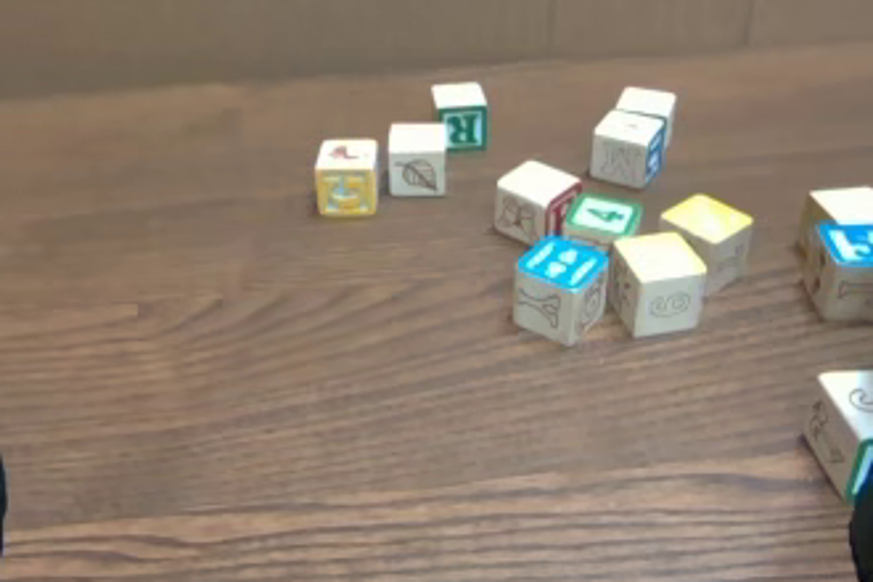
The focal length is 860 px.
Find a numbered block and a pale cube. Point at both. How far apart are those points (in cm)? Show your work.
Numbered block: pixel (660, 273), depth ≈ 35.4 cm
Pale cube: pixel (535, 186), depth ≈ 42.0 cm
Gap in the image plane ≈ 5.4 cm
Depth gap = 42.0 - 35.4 = 6.6 cm
Total distance = √(gap in the image plane² + depth gap²) = √(5.4² + 6.6²) = 8.5 cm
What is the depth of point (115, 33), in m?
0.623
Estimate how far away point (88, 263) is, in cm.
43.0
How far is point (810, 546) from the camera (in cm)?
27.6
